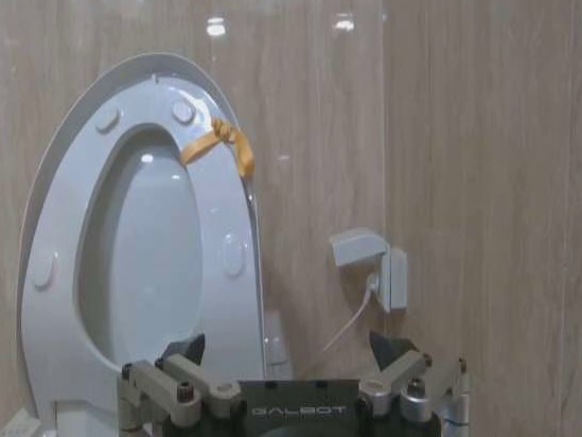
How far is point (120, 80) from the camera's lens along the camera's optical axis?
596mm

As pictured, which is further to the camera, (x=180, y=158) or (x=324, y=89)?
(x=324, y=89)

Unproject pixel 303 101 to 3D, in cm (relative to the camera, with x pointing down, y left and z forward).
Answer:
(-20.5, -2.8, 81.2)

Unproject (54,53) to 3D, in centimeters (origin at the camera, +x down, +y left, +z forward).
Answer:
(-30.0, 57.4, 81.3)

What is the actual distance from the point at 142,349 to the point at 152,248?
126 millimetres

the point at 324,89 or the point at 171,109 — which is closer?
the point at 171,109

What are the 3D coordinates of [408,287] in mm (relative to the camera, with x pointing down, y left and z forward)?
(103, -231, 682)

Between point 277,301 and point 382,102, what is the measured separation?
1.387ft

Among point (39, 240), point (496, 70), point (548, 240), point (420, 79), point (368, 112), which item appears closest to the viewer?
point (548, 240)

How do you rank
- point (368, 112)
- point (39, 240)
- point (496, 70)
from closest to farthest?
point (496, 70) → point (39, 240) → point (368, 112)

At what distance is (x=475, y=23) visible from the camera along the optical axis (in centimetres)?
45.7

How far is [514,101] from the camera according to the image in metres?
0.378

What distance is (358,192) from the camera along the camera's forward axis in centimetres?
79.9

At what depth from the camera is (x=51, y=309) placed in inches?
19.40

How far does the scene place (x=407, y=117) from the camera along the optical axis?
0.688 meters

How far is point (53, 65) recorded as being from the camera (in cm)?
81.3

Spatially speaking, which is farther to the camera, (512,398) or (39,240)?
(39,240)

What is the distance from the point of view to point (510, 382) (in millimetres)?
378

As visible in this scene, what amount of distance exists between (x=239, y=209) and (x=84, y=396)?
1.087 feet

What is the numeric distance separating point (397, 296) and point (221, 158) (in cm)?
38.6

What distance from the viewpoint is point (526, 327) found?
13.97 inches

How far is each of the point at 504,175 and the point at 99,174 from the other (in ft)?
1.866

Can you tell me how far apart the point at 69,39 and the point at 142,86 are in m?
0.398
